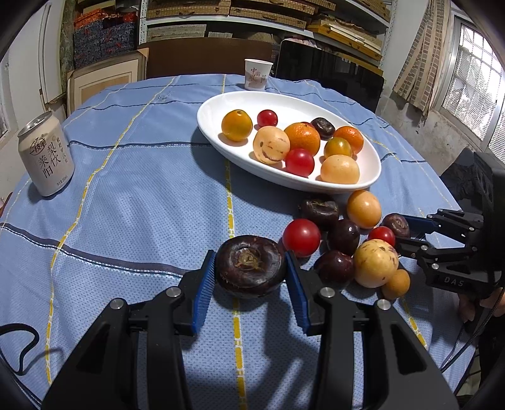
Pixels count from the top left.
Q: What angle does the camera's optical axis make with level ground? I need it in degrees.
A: 48 deg
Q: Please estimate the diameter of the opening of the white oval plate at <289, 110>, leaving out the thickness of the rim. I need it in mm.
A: 247 millimetres
